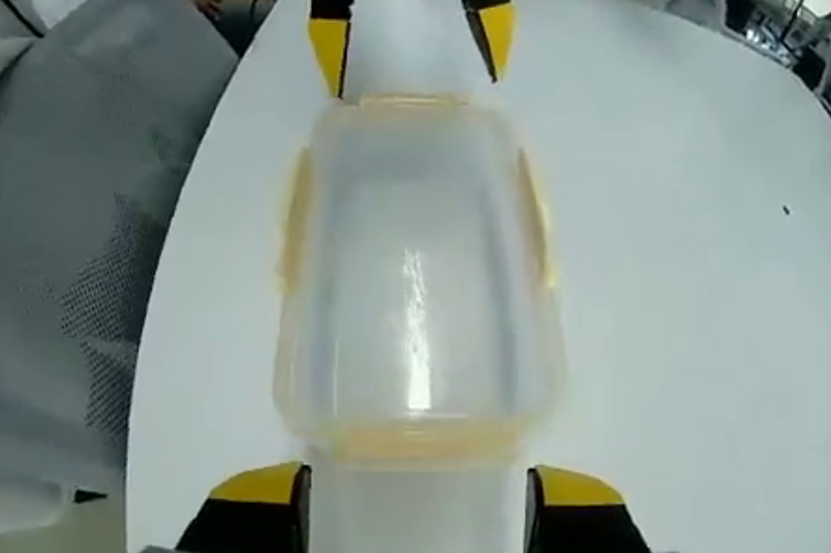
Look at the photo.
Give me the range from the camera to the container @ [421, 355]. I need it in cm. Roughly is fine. 21
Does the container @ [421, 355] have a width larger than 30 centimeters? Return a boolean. False
